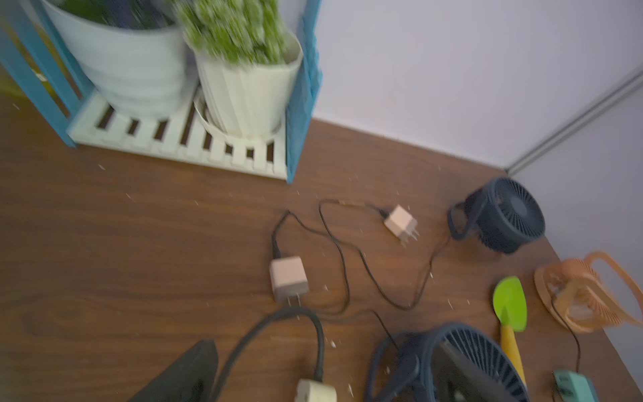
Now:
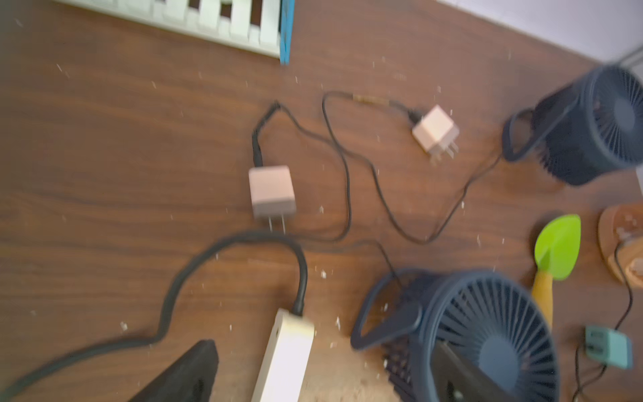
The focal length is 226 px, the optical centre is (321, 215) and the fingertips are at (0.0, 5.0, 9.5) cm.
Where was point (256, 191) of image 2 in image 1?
[278, 277]
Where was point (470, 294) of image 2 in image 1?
[450, 342]
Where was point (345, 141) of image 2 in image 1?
[337, 234]
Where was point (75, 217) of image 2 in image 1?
[128, 311]
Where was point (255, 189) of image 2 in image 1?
[277, 275]
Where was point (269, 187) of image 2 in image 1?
[288, 273]
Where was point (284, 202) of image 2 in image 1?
[299, 284]
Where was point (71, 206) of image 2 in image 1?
[128, 302]
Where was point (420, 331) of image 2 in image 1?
[421, 377]
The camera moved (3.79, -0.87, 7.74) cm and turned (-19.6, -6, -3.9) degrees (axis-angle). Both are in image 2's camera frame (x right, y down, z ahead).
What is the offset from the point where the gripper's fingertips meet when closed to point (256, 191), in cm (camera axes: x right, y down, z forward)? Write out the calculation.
In image 1: (278, 277)
Lens distortion: small
Corrected for the turn = (278, 277) rotated by (19.6, 6, 3.9) degrees = (302, 196)
Shift in x = 302 - 256 = 46 px
Pixels from centre = 302 - 321 = -19 px
Depth = (focal length · move right - pixels from centre · move ahead) / shift = (226 · 3.79 - (-19) · 7.74) / 46 = (856.54 - (-147.06)) / 46 = 1003.6 / 46 = 21.8 cm
Right of the camera ≈ -6.3 cm
Down from the camera ≈ -2.1 cm
From the fingertips = (right, down, depth) - fingertips = (-6.3, -2.1, 21.8) - (0.0, 5.0, 9.5) = (-6.3, -7.1, 12.3) cm
If I closed now, would that point be between the fingertips? no
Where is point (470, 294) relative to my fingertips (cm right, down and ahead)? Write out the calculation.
In image 1: (450, 342)
Lens distortion: small, but non-square pixels can throw off triangulation
Depth by eye ≈ 17.9 cm
Right of the camera ≈ 11.8 cm
Down from the camera ≈ 5.8 cm
From the fingertips = (right, down, depth) - fingertips = (11.8, 5.8, 17.9) - (0.0, 5.0, 9.5) = (11.8, 0.8, 8.4) cm
If I closed now, would that point be between the fingertips? no
